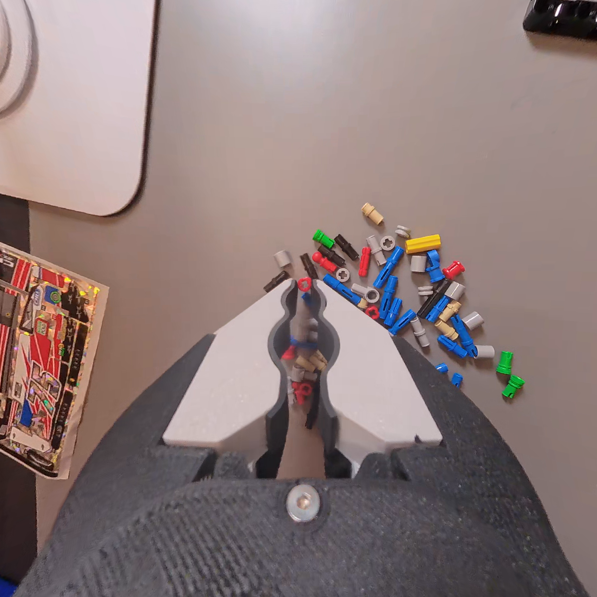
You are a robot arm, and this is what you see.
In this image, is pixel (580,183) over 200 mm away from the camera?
no
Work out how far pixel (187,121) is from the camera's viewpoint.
166 mm
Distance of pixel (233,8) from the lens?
153 mm
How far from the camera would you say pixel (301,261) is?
164 mm
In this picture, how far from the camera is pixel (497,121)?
136 mm
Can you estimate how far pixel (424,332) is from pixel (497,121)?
107 mm
